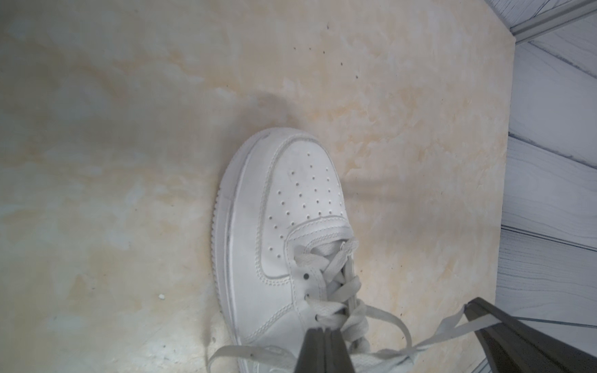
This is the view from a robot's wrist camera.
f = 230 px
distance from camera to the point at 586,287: 42 cm.
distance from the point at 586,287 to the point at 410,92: 57 cm.
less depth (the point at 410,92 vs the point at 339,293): The point at 339,293.
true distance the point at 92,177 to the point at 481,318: 28 cm.
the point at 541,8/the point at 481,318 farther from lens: The point at 541,8.
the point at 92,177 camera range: 15 cm.
